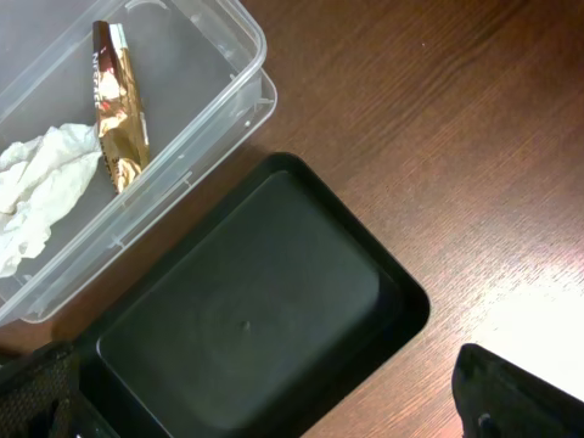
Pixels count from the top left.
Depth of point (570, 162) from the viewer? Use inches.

I'd estimate 14.3 in.

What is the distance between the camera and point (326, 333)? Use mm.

I'd estimate 360 mm.

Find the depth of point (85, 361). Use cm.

Estimated at 36.0 cm.

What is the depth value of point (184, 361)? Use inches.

About 14.2 in.

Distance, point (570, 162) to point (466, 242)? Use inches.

Estimated: 4.5 in.

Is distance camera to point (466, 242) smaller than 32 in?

yes

